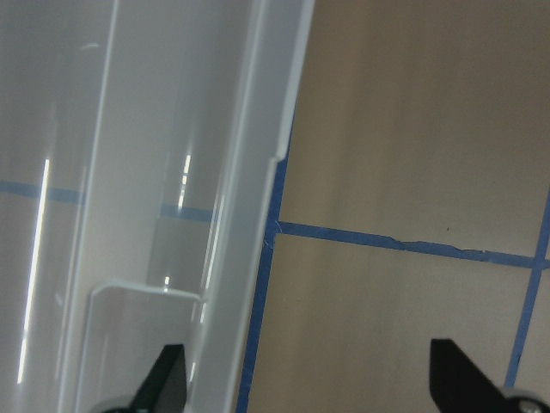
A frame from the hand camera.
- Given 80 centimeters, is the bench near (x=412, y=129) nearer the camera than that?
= yes
